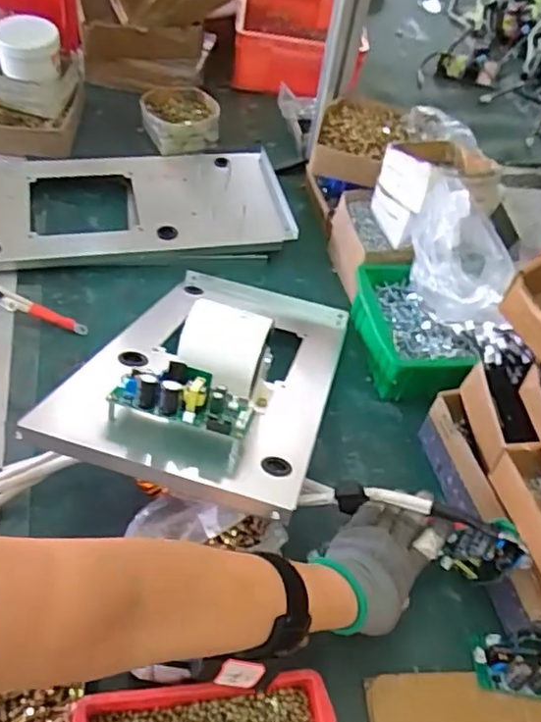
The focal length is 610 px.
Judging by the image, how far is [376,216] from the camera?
87.5 cm

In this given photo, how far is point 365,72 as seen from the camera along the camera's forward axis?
1.321 metres

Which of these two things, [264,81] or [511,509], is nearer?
[511,509]

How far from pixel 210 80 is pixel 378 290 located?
0.662 metres

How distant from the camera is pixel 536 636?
0.541 m

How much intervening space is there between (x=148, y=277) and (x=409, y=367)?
0.375 m

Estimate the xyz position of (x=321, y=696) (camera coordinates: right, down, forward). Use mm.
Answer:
(42, 269, 453)

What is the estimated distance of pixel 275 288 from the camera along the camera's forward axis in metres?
0.856

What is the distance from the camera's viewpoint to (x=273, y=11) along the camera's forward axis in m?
1.415

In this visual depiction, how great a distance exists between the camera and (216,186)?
3.146 ft

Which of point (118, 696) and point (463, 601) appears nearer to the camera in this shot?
point (118, 696)

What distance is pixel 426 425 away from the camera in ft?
2.349

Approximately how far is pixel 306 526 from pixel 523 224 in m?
0.659

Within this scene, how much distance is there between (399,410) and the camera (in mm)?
764

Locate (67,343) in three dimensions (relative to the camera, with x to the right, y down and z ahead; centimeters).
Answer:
(-25.7, -1.9, 76.4)

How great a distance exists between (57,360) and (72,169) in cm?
32.7

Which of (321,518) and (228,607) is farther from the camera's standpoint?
(321,518)

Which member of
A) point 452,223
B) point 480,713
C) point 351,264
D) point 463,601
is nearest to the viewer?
point 480,713

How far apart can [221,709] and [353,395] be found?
40.9cm

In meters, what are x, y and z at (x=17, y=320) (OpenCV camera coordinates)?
(-0.318, -0.048, 0.760)

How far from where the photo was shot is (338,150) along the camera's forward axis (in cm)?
92.5

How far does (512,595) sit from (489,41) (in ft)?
4.023

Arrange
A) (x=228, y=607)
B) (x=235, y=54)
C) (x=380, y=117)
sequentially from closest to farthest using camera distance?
(x=228, y=607) < (x=380, y=117) < (x=235, y=54)
